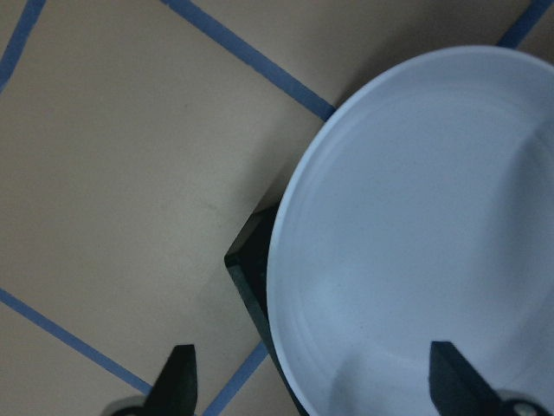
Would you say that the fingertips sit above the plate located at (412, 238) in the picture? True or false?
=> false
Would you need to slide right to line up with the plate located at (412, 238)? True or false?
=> true
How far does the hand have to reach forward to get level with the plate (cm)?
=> 5.7
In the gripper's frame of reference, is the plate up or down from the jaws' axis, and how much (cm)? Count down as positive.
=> -3.6
